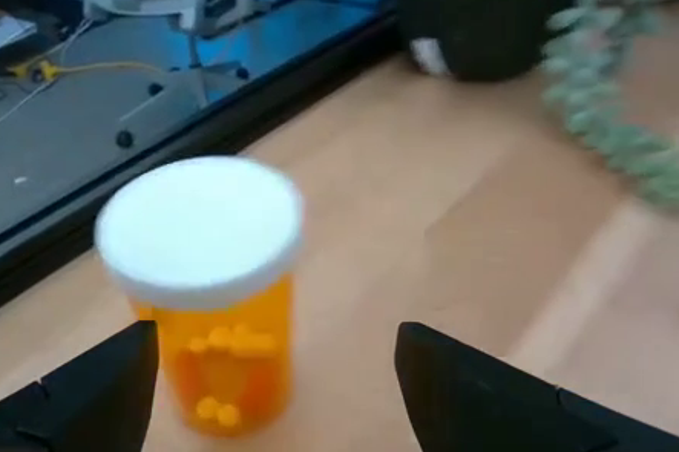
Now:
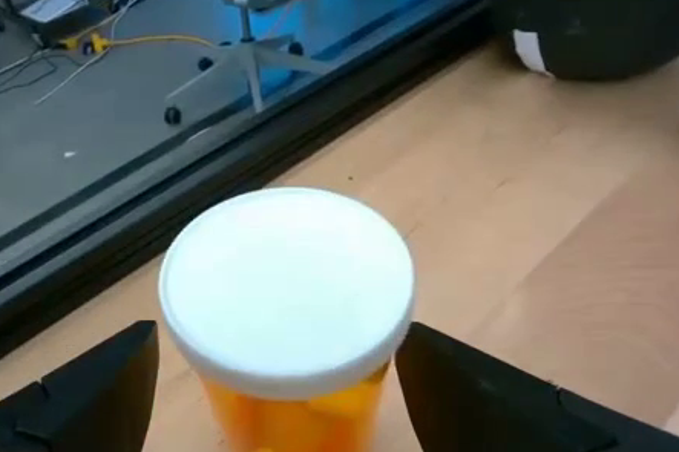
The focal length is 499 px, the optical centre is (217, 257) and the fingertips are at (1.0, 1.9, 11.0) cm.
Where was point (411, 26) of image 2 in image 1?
[331, 38]
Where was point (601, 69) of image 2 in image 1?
[482, 68]
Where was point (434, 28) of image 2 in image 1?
[350, 40]
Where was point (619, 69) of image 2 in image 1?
[496, 68]
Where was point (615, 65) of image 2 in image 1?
[493, 64]
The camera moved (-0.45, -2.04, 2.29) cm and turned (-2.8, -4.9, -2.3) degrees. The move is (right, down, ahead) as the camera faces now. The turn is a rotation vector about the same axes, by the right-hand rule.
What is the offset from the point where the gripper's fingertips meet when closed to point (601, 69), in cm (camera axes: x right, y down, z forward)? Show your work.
Match in image 1: (482, 68)
Lens distortion: small
Corrected for the turn = (482, 68) rotated by (2.8, 4.9, 2.3) degrees = (554, 41)
Disparity in x = 554 - 601 = -47 px
Pixels from centre = 554 - 217 = 337 px
Depth = (focal length × move right - pixels from centre × move ahead) / disparity = (499 × (-0.45) - 337 × 2.29) / (-47) = (-224.55 - 771.73) / (-47) = -996.28 / (-47) = 21.2 cm
Right of the camera ≈ 16.6 cm
Down from the camera ≈ -8.1 cm
Offset = (right, down, depth) - fingertips = (16.6, -8.1, 21.2) - (1.0, 1.9, 11.0) = (15.6, -10.0, 10.2) cm
Between the fingers? no
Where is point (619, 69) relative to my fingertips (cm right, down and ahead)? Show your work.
Match in image 1: (496, 68)
Lens distortion: small
Corrected for the turn = (496, 68) rotated by (2.8, 4.9, 2.3) degrees = (570, 41)
Disparity in x = 570 - 619 = -49 px
Pixels from centre = 570 - 217 = 353 px
Depth = (focal length × move right - pixels from centre × move ahead) / disparity = (499 × (-0.45) - 353 × 2.29) / (-49) = (-224.55 - 808.37) / (-49) = -1032.92 / (-49) = 21.1 cm
Right of the camera ≈ 17.3 cm
Down from the camera ≈ -8.0 cm
Offset = (right, down, depth) - fingertips = (17.3, -8.0, 21.1) - (1.0, 1.9, 11.0) = (16.3, -9.9, 10.1) cm
Between the fingers? no
